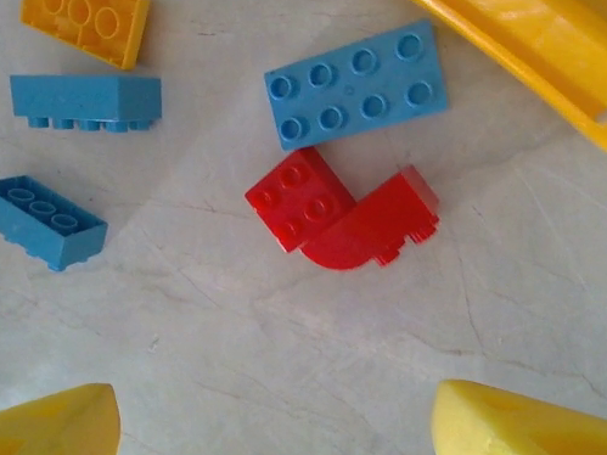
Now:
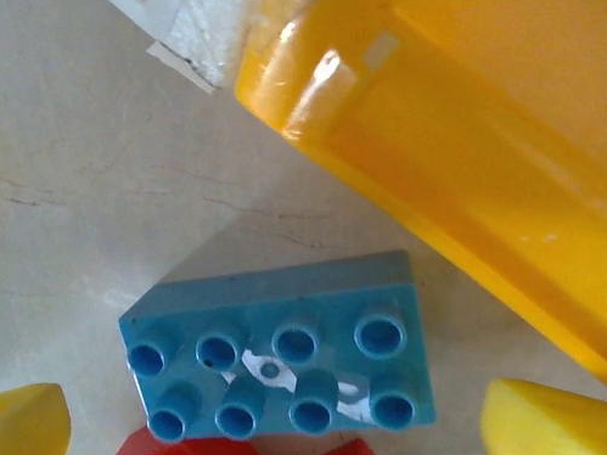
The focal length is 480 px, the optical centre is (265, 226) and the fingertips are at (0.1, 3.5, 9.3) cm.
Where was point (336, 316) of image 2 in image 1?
[385, 43]
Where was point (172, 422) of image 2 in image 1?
[292, 125]
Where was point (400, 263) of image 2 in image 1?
[426, 23]
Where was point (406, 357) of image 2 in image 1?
[425, 57]
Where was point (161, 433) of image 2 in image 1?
[286, 134]
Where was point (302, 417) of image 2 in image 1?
[367, 107]
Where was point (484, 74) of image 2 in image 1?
out of view
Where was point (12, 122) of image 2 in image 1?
out of view
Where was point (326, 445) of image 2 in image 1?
[387, 173]
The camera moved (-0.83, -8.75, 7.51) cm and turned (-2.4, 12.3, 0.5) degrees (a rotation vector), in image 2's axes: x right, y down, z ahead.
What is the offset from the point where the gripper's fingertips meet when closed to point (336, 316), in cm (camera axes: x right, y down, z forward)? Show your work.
Match in image 1: (385, 43)
Lens distortion: small
With the camera's turn undone = (385, 43) rotated by (2.4, -12.3, -0.5) degrees = (279, 25)
Disparity in y = 25 - 316 = -291 px
Pixels from centre = 25 - 226 = -201 px
Depth = (focal length * move down - pixels from centre * move ahead) / disparity = (480 * (-8.75) - (-201) * 7.51) / (-291) = (-4200 - (-1509.51)) / (-291) = -2690.49 / (-291) = 9.2 cm
Right of the camera = (x - centre x) * depth / focal length = (336 - 265) * 9.2 / 480 = 1.4 cm
Down from the camera = (y - centre y) * depth / focal length = (316 - 226) * 9.2 / 480 = 1.7 cm
Offset = (right, down, depth) - fingertips = (1.4, 1.7, 9.2) - (0.1, 3.5, 9.3) = (1.3, -1.8, -0.1) cm
Between the fingers? maybe
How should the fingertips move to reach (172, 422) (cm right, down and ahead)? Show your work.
Match in image 1: (292, 125)
Lens distortion: small
With the camera's turn undone = (292, 125) rotated by (2.4, -12.3, -0.5) degrees = (187, 103)
Disparity in y = 103 - 422 = -319 px
Pixels from centre = 103 - 226 = -123 px
Depth = (focal length * move down - pixels from centre * move ahead) / disparity = (480 * (-8.75) - (-123) * 7.51) / (-319) = (-4200 - (-923.73)) / (-319) = -3276.27 / (-319) = 10.3 cm
Right of the camera = (x - centre x) * depth / focal length = (172 - 265) * 10.3 / 480 = -2.0 cm
Down from the camera = (y - centre y) * depth / focal length = (422 - 226) * 10.3 / 480 = 4.2 cm
Offset = (right, down, depth) - fingertips = (-2.0, 4.2, 10.3) - (0.1, 3.5, 9.3) = (-2.1, 0.7, 1.0) cm
Between the fingers? maybe
